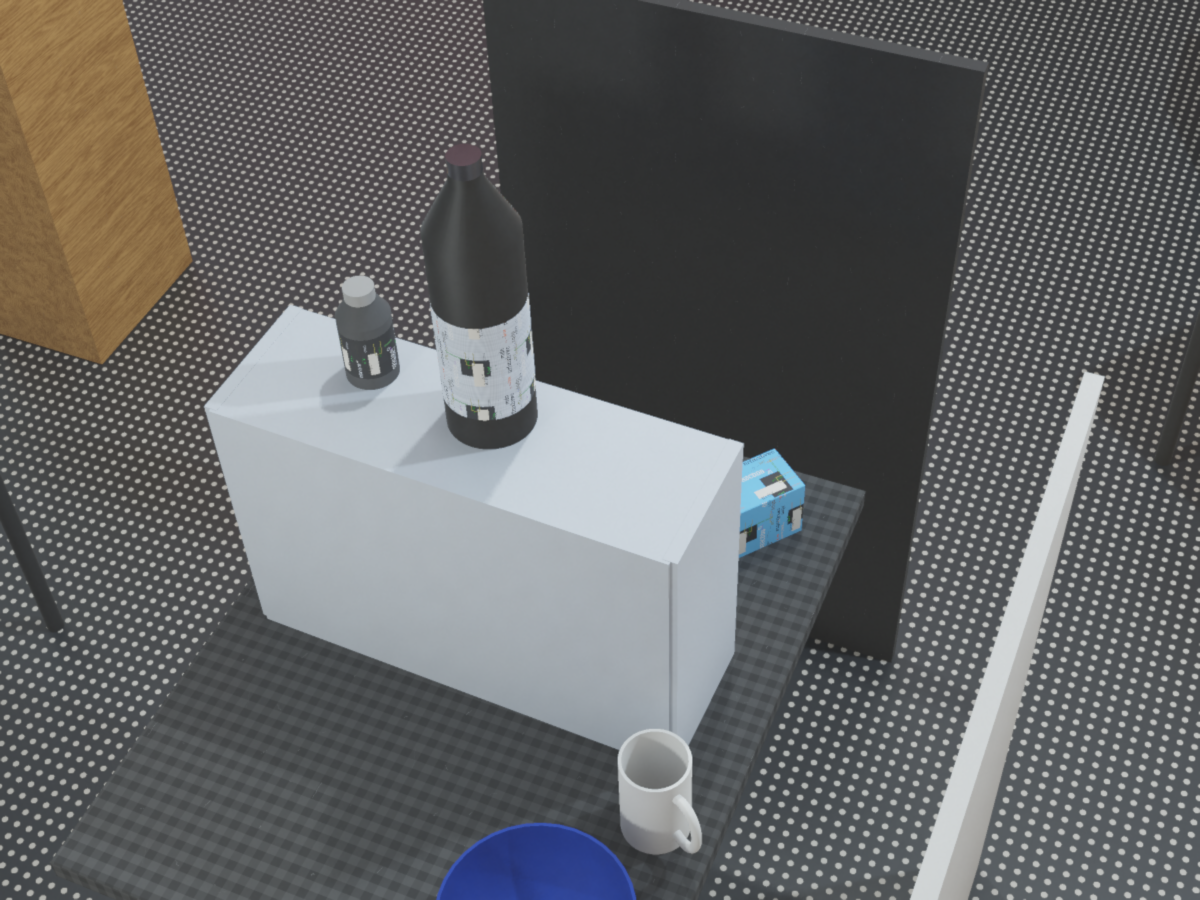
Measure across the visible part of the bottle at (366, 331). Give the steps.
Actual span ≈ 5.2 cm
Opposite edges: (339, 337), (393, 327)
Apparent span = √((393 - 339)² + (337 - 327)²) = 55 px
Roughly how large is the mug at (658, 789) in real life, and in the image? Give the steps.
Actual span ≈ 12.6 cm
Opposite edges: (656, 729), (662, 853)
Apparent span = √((662 - 656)² + (853 - 729)²) = 124 px
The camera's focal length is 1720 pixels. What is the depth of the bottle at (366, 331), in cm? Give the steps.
Depth = focal length × actual span / apparent span = 1720 × 5.2 / 55 = 162.6 cm
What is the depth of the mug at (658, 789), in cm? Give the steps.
Depth = focal length × actual span / apparent span = 1720 × 12.6 / 124 = 174.8 cm
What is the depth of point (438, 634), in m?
1.770
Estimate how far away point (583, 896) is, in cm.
164.4
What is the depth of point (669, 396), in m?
2.504
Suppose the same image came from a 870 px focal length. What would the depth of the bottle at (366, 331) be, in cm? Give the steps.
Depth = focal length × actual span / apparent span = 870 × 5.2 / 55 = 82.3 cm
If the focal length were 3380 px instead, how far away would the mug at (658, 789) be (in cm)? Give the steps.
Depth = focal length × actual span / apparent span = 3380 × 12.6 / 124 = 343.5 cm
